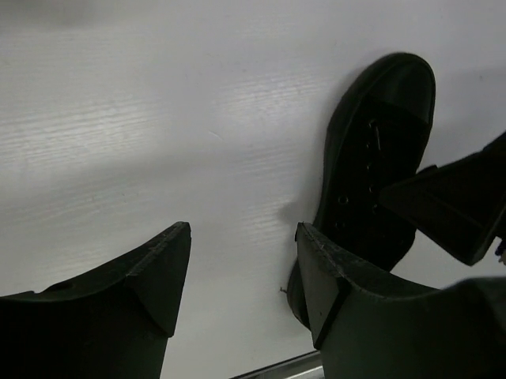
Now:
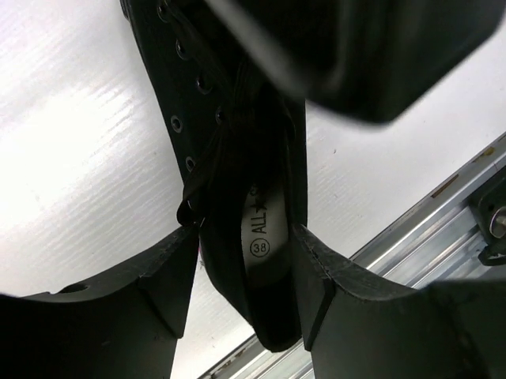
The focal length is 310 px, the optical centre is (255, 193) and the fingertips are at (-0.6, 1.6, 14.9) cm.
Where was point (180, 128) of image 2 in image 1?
[345, 202]
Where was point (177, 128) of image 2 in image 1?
[342, 202]
